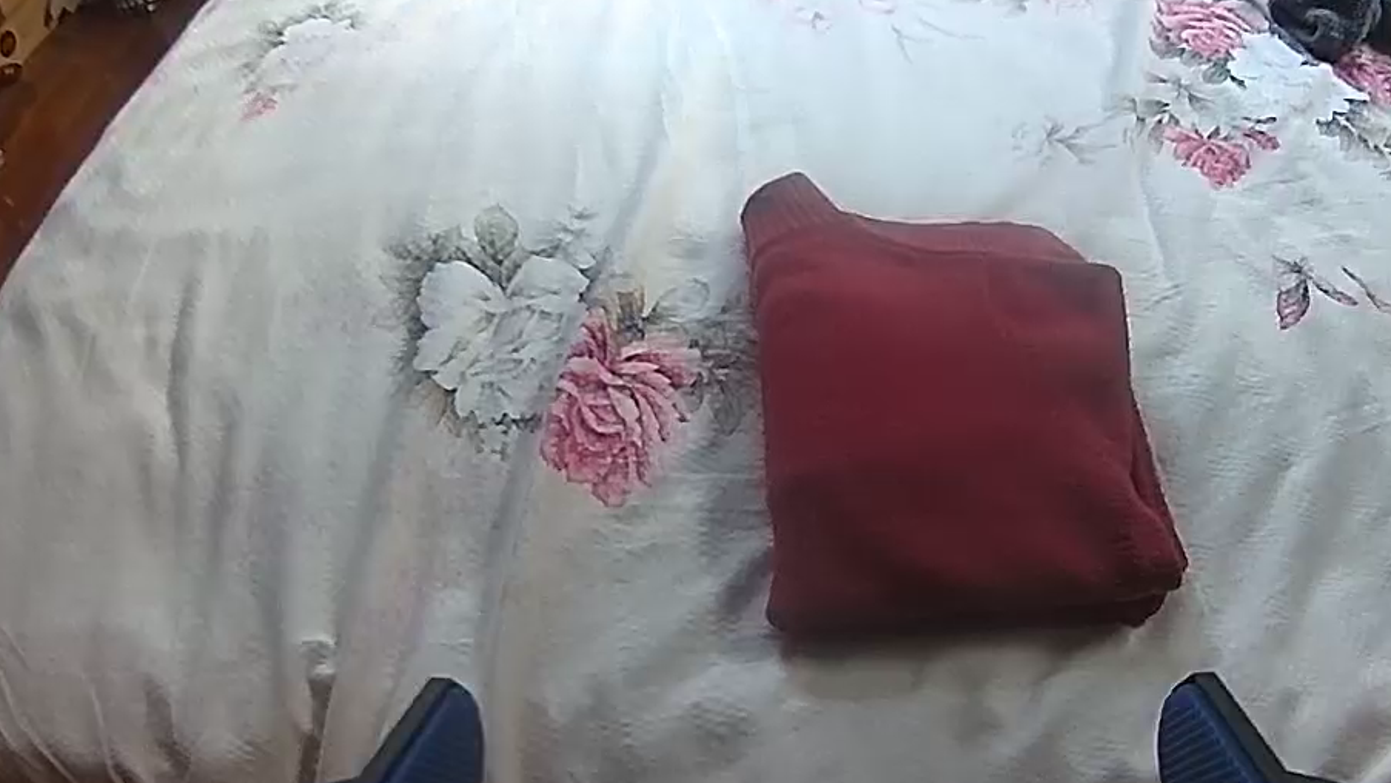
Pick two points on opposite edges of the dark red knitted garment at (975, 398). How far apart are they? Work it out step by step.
Real span: about 22.6 cm
Edges: (765, 412), (1129, 388)
Span in pixels = sqrt((1129 - 765)^2 + (412 - 388)^2) = 365 px
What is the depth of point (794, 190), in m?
0.649
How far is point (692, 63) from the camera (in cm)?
81.8
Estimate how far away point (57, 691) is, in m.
0.404
